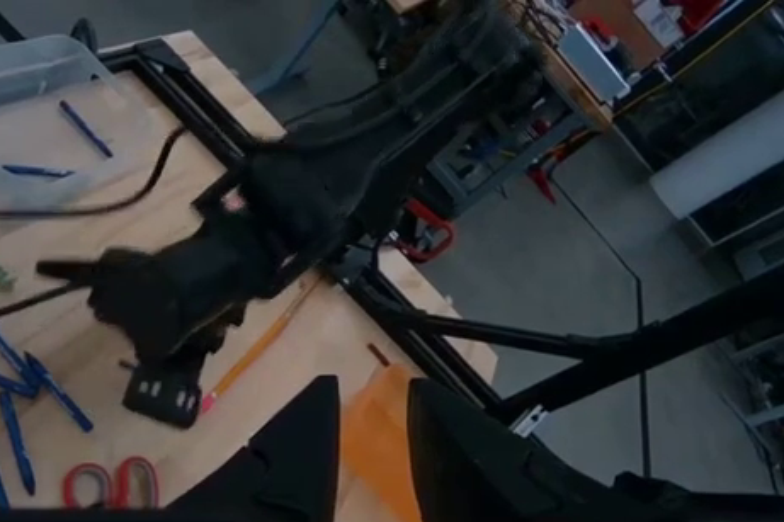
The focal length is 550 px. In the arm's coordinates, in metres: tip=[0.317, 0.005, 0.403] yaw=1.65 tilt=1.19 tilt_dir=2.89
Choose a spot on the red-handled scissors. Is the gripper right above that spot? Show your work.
Red-handled scissors: at (133, 470)
Going straight down, the gripper lands: below the picture
Gap right in the picture ≈ 0.084 m
Gap up in the picture ≈ 0.159 m
Picture right, in the arm's axes = (cos(yaw), sin(yaw)) = (cos(1.65), sin(1.65)) = (-0.079, 0.997)
Picture up, in the arm's axes = (-sin(yaw), cos(yaw)) = (-0.997, -0.079)
Move = gap right * picture right + gap up * picture up = 0.084 * (-0.079, 0.997) + 0.159 * (-0.997, -0.079) = (-0.165, 0.071) m
Target = tip + move = (0.317, 0.005) + (-0.165, 0.071) = (0.152, 0.076) m
Length of the move = sqrt((-0.165)^2 + 0.071^2) = 0.180 m
Lined up (within 0.02 m)? 0.180 >= 0.02, so no
